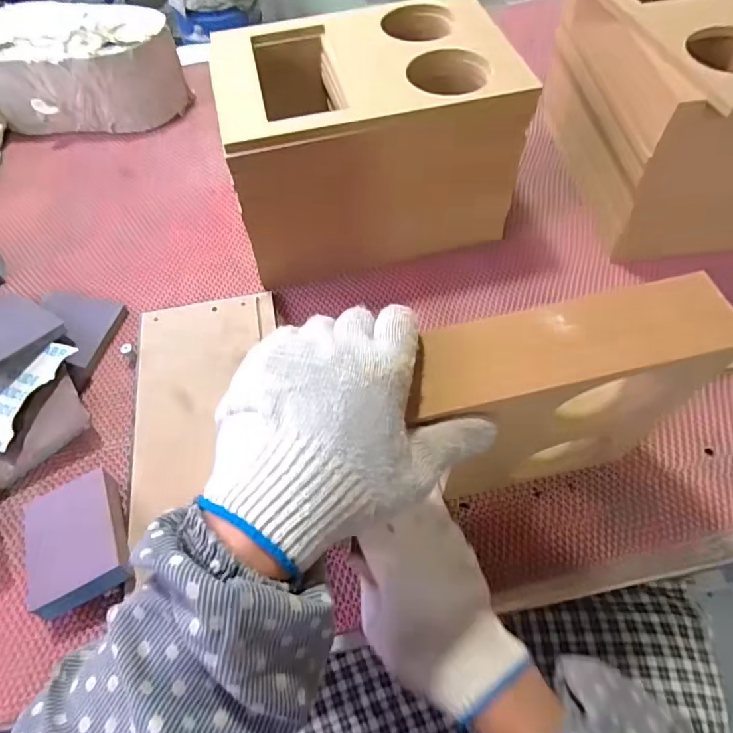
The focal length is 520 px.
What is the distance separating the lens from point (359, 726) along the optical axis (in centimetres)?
44.6

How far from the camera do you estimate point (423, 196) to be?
1.739 ft

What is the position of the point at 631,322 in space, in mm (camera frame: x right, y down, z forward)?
(152, -26, 304)

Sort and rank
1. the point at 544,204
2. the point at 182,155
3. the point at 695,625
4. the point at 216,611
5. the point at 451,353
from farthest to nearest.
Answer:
the point at 182,155 → the point at 544,204 → the point at 695,625 → the point at 451,353 → the point at 216,611

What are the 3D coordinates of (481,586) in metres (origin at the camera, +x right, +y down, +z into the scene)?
(0.079, 0.151, 0.369)

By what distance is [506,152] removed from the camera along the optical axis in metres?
0.503

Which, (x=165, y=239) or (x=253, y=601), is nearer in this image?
(x=253, y=601)

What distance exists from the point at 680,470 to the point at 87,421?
0.532 m

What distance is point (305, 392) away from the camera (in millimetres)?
253

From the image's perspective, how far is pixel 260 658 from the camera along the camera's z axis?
212 millimetres

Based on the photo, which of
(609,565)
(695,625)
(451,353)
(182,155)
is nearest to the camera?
(451,353)

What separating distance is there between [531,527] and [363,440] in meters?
0.257

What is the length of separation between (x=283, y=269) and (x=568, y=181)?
371mm

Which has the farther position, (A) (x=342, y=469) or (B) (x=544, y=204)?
(B) (x=544, y=204)

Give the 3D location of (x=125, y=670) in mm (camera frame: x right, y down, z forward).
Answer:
(-104, 130, 224)

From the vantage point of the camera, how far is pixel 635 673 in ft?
1.479

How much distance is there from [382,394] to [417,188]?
33.2 cm

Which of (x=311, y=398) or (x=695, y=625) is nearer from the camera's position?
(x=311, y=398)

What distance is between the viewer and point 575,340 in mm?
302

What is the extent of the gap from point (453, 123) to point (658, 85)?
16.8 cm

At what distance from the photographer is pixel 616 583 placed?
41.9 cm

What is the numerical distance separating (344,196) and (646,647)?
48.5 centimetres

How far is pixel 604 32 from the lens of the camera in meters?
0.499
